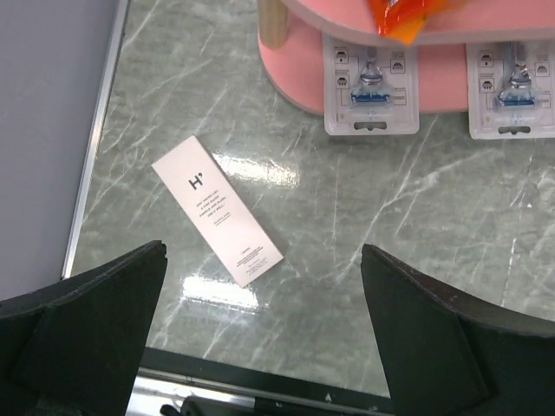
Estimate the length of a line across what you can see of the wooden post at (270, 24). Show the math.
Physical size ≈ 2.8 cm
Edge pixels: (258, 24), (287, 24)
Size in the image = 287 - 258 = 29 px
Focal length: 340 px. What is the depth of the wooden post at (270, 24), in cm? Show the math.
Depth = focal length * physical size / size in the image = 340 * 2.8 / 29 = 32.8 cm
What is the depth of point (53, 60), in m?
0.34
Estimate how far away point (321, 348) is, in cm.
39.5
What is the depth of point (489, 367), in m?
0.06
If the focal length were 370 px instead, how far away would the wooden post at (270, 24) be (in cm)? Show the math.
Depth = focal length * physical size / size in the image = 370 * 2.8 / 29 = 35.7 cm
